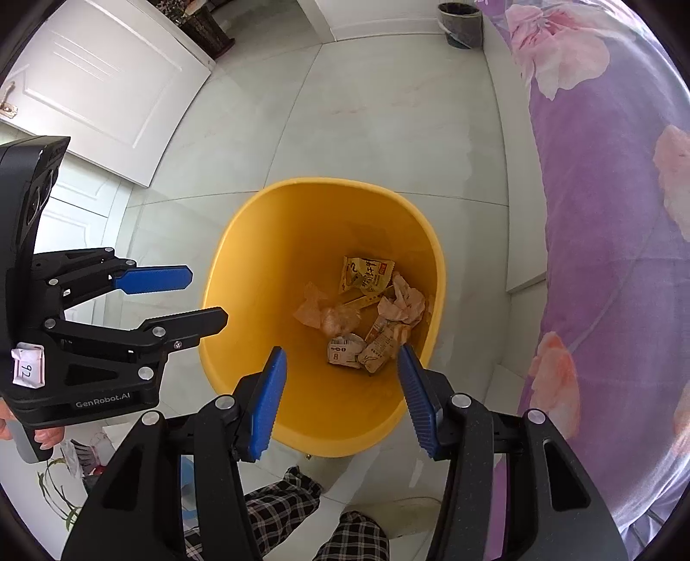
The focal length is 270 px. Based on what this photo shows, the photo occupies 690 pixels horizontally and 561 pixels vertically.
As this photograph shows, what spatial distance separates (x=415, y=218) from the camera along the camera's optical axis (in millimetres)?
178

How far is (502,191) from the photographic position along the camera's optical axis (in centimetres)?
50.6

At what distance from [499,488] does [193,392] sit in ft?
2.787

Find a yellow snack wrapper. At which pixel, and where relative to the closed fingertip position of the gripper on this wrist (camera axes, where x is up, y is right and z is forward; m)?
[367, 271], offset (0.055, 0.031, 0.250)

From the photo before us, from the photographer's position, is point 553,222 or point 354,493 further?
point 354,493

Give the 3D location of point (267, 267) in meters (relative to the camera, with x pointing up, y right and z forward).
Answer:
(0.020, -0.092, 0.307)

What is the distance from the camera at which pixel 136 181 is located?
0.924 m

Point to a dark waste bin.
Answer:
(461, 21)

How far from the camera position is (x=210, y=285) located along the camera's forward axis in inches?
9.27

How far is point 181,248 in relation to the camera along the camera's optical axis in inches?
31.50

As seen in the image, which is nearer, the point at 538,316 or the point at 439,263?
the point at 439,263

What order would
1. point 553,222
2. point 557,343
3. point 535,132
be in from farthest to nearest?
point 535,132, point 553,222, point 557,343

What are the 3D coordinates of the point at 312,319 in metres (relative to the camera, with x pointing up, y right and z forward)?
(-0.053, -0.047, 0.389)

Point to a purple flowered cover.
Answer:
[604, 215]

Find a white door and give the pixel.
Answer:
(99,82)

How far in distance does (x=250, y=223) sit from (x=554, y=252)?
0.270 meters

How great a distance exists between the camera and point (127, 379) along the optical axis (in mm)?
70

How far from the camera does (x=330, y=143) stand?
0.668 m

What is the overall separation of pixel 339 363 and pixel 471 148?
57.9 cm

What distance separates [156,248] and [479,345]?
3.713ft

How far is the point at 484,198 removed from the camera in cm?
51.9
